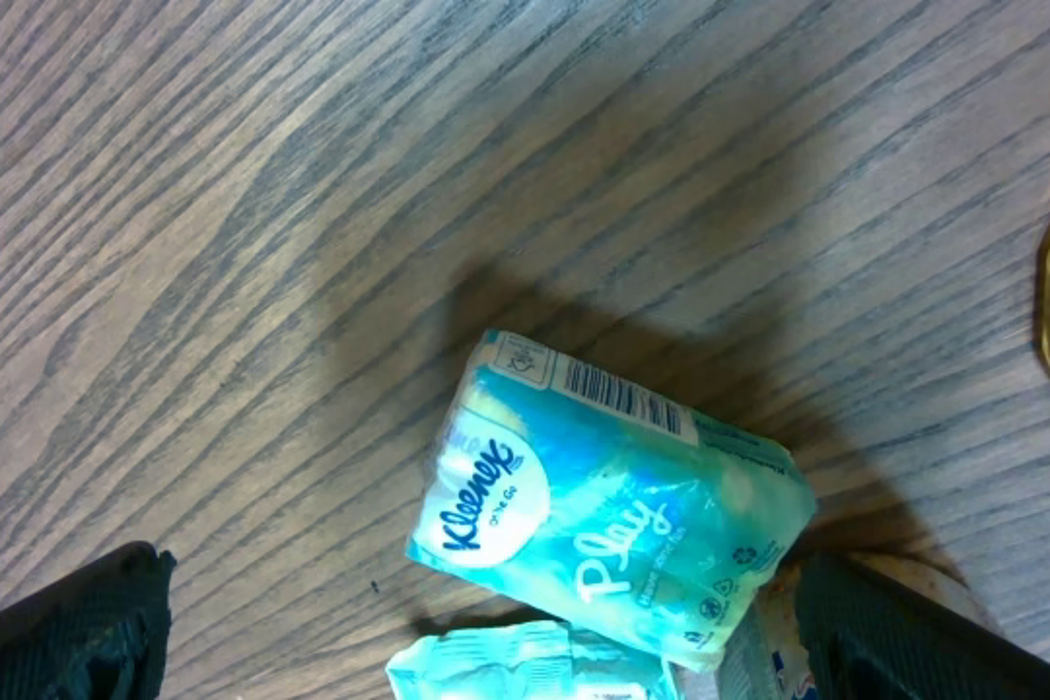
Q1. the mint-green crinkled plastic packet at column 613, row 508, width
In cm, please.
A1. 7.4 centimetres

